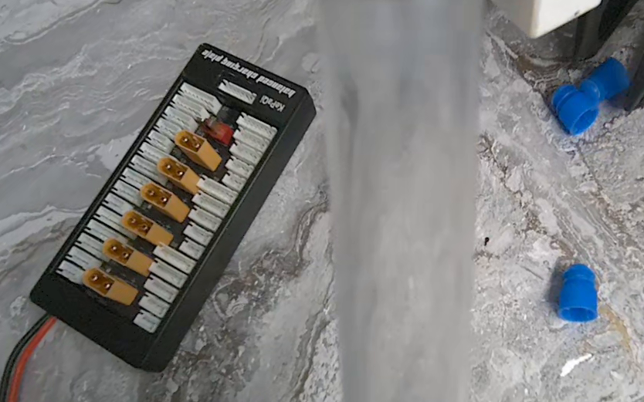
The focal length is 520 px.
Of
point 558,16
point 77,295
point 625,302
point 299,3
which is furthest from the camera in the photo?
point 299,3

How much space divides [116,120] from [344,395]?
0.619 ft

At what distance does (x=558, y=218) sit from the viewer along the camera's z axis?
223 mm

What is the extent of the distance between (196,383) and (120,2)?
220 mm

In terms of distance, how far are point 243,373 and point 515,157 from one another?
0.156 m

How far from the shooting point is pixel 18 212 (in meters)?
0.301

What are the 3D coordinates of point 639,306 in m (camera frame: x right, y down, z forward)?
(0.136, 0.042, 0.199)

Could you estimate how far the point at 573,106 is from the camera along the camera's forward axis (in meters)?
0.231

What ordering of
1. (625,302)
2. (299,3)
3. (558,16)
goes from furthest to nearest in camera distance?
1. (299,3)
2. (625,302)
3. (558,16)

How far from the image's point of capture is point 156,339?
0.769 feet

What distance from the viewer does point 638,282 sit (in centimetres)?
20.3

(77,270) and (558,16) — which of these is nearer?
(558,16)

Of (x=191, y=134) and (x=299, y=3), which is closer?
(x=191, y=134)

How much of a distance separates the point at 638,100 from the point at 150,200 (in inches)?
9.04

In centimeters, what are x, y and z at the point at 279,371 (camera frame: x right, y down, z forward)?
(-1.7, 7.1, 23.1)

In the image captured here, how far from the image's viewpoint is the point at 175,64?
314mm

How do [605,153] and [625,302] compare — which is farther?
[605,153]

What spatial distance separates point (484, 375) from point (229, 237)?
129 millimetres

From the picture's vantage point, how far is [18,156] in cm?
31.6

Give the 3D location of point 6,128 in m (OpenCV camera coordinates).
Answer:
(-0.167, -0.035, 0.326)

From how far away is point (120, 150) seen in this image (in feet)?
0.984

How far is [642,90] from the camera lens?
8.77 inches
